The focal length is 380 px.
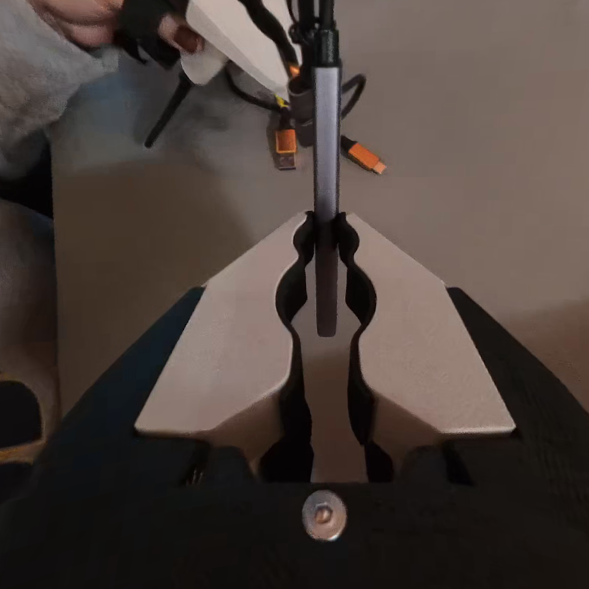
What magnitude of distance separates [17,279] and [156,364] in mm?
232

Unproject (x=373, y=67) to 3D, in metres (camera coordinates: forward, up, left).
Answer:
(0.283, 0.182, -0.064)

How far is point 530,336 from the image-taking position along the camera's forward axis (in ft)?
0.677

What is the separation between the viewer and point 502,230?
227 millimetres

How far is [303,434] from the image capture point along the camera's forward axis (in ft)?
0.685

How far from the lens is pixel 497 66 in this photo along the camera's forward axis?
0.880 ft

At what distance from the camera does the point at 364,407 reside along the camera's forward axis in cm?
7.4

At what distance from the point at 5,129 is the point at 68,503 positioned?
305 millimetres

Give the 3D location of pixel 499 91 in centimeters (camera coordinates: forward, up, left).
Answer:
(26.1, 15.3, -15.6)

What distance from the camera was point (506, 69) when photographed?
267 millimetres

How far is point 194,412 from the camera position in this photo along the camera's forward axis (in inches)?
2.84

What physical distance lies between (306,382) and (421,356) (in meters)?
0.145

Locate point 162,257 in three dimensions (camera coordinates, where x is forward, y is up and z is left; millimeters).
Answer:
(253, 25, 83)

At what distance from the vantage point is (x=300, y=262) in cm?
10.6

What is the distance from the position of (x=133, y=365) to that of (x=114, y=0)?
0.750 feet

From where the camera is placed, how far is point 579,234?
22.0 cm
